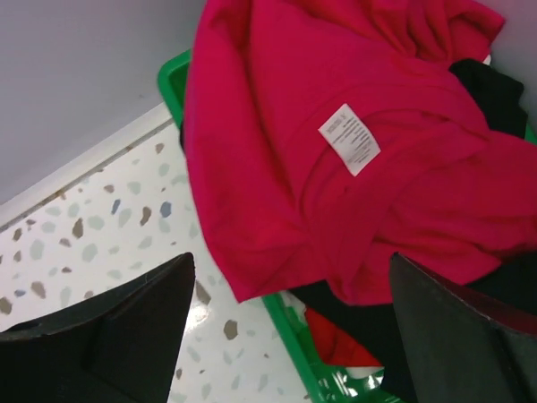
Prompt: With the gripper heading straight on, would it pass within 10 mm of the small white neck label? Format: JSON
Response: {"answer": false}

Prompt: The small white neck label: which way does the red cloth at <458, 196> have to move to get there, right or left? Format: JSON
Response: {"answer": "left"}

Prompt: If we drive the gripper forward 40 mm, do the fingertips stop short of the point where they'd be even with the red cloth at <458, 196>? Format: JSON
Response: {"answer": true}

